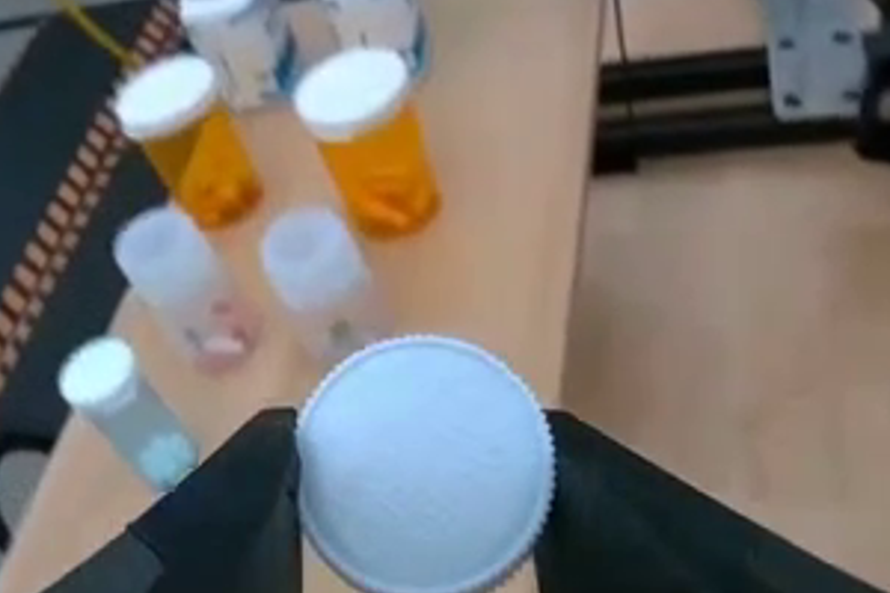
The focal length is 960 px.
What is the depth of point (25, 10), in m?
2.99
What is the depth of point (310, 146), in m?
0.45
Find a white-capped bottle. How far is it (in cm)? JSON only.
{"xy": [425, 469], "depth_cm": 9.1}
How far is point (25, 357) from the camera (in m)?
1.91
